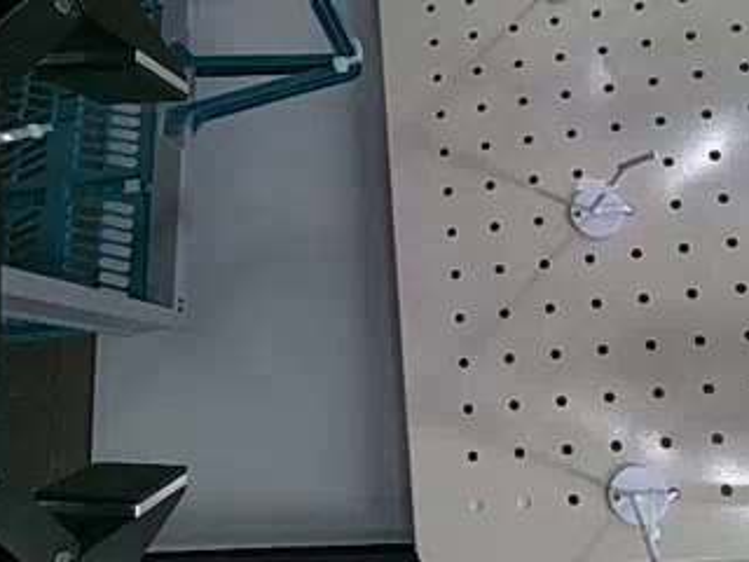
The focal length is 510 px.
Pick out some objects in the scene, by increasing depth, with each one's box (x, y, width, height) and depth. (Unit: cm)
- white round hook: [606, 466, 73, 96]; 29.2 cm
- teal plastic basket: [0, 75, 157, 225]; 30.2 cm
- white round hook: [569, 178, 65, 61]; 32.5 cm

